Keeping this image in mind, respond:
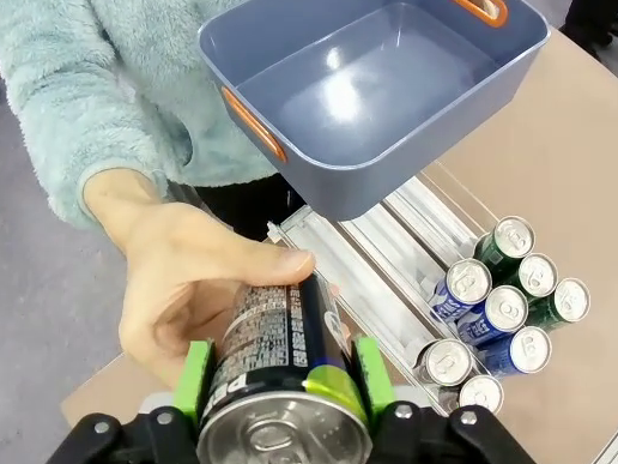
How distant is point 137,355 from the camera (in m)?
0.190

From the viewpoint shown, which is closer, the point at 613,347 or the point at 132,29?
the point at 132,29

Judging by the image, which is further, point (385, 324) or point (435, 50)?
point (385, 324)

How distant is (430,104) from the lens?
39.6 cm

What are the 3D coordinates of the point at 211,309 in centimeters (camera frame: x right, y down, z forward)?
(-5.2, 4.2, 22.6)

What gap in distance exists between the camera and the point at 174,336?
20.3cm

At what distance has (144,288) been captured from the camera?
19.7cm

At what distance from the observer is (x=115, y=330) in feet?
5.020

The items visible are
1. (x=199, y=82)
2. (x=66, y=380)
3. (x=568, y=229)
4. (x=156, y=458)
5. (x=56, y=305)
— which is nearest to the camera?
(x=156, y=458)

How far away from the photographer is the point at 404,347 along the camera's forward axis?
56.6cm

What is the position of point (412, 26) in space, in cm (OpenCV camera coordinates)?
(11.7, -22.6, 43.5)

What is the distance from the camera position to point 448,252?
1.991ft

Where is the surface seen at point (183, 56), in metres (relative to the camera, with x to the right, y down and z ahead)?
(-0.132, -0.187, 0.423)

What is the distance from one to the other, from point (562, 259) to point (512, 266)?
0.188 meters

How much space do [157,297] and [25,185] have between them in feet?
6.822

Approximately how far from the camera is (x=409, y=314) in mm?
581

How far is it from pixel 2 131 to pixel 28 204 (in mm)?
605

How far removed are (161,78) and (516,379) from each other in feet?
1.967

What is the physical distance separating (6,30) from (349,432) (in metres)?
0.428

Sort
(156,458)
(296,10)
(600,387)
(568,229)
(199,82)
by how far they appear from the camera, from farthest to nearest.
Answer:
1. (568,229)
2. (600,387)
3. (199,82)
4. (296,10)
5. (156,458)

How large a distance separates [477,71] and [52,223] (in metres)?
1.857

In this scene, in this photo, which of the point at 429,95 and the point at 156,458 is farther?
the point at 429,95

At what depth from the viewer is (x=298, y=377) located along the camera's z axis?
0.348 feet
